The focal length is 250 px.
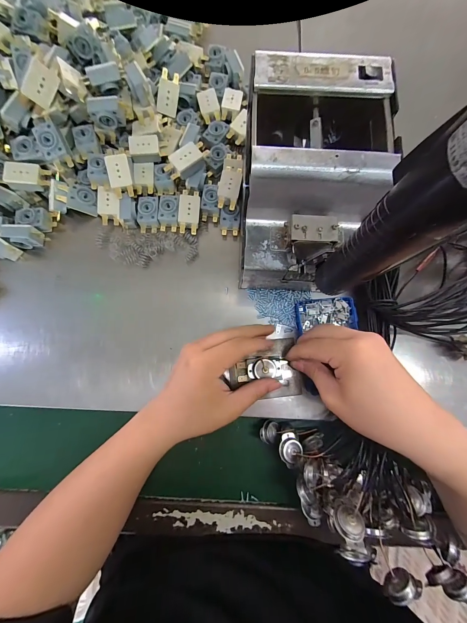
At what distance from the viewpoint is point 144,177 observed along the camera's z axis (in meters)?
0.330

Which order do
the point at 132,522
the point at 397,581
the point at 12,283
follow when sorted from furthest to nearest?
1. the point at 12,283
2. the point at 132,522
3. the point at 397,581

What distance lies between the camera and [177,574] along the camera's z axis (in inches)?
9.96

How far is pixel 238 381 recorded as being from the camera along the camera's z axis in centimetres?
27.6

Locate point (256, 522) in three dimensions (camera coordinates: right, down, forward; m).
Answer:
(0.028, 0.251, 0.293)

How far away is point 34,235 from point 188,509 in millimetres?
393

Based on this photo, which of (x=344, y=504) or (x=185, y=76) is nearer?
(x=344, y=504)

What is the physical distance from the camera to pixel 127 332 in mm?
315

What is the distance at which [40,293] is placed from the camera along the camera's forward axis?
32.0 centimetres

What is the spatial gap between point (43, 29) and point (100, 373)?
45.1cm

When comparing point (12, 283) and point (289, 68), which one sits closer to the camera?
point (289, 68)

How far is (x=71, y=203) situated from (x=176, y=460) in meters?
0.356

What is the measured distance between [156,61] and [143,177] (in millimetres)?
175

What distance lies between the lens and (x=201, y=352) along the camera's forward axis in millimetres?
235

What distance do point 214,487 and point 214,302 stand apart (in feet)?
0.755

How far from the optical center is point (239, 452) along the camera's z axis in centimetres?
31.0

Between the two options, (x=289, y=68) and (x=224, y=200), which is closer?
(x=289, y=68)

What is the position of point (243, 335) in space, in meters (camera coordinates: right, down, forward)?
(0.010, 0.025, 0.255)

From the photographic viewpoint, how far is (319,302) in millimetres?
312

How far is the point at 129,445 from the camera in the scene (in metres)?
0.250

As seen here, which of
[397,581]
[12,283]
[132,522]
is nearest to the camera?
[397,581]

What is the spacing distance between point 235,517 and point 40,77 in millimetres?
549

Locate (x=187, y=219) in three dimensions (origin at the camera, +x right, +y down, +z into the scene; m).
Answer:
(-0.060, -0.120, 0.322)
